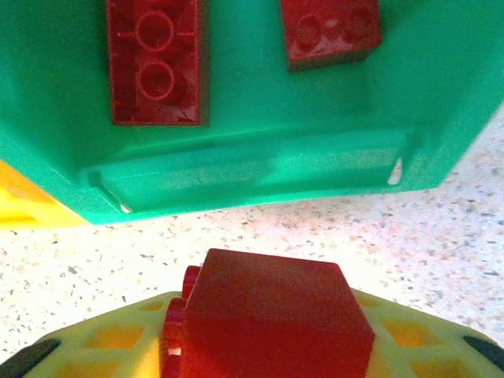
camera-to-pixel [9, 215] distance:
10.8 cm
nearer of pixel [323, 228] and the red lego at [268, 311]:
The red lego at [268, 311]
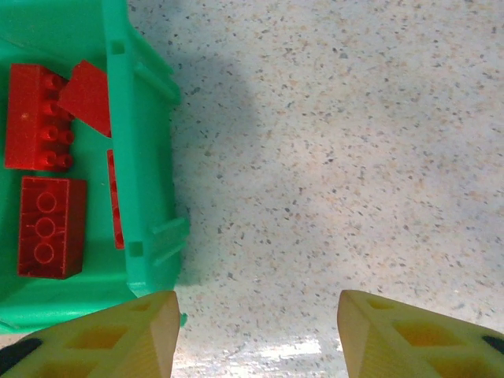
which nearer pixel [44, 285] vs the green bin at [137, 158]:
The green bin at [137, 158]
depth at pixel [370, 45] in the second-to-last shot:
10.3 cm
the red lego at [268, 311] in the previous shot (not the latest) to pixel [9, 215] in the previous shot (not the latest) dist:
10.0 cm
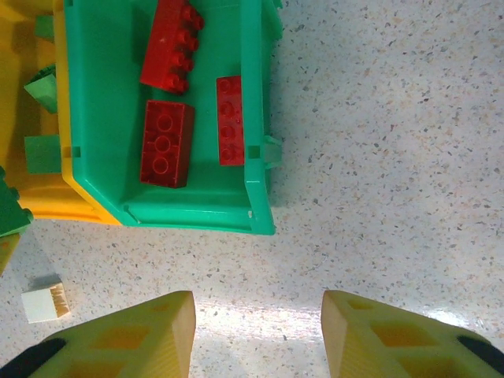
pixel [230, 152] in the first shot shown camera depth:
8.9 cm
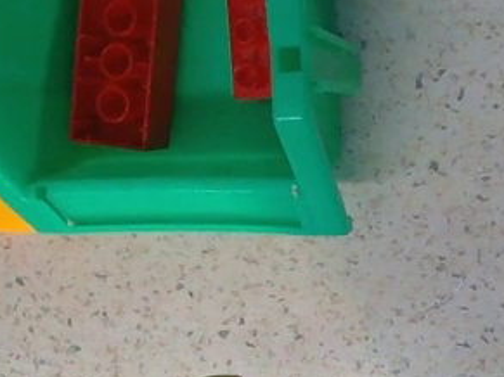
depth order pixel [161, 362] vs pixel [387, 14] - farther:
Pixel [161, 362]
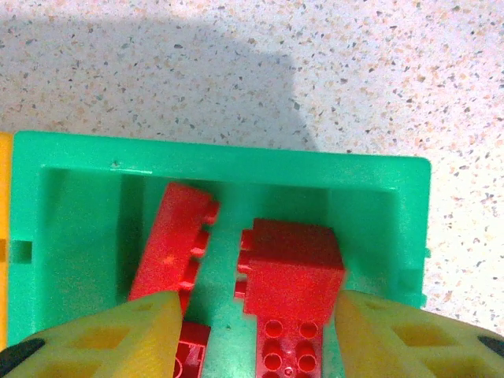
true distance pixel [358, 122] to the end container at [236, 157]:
10.2 cm
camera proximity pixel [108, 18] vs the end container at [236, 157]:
The end container at [236, 157]
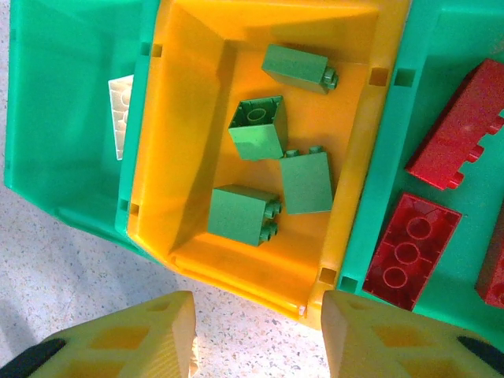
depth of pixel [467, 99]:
15.0 cm
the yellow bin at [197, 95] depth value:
19.4 cm
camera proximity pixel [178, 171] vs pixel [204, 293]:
Pixel [178, 171]
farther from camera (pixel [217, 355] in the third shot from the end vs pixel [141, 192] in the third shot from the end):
Pixel [217, 355] in the third shot from the end
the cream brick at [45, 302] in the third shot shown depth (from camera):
29.5 cm
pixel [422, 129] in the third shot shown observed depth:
21.1 cm
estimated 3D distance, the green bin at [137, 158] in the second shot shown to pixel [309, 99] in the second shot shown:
12.1 cm
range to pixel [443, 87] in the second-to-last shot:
16.2 cm
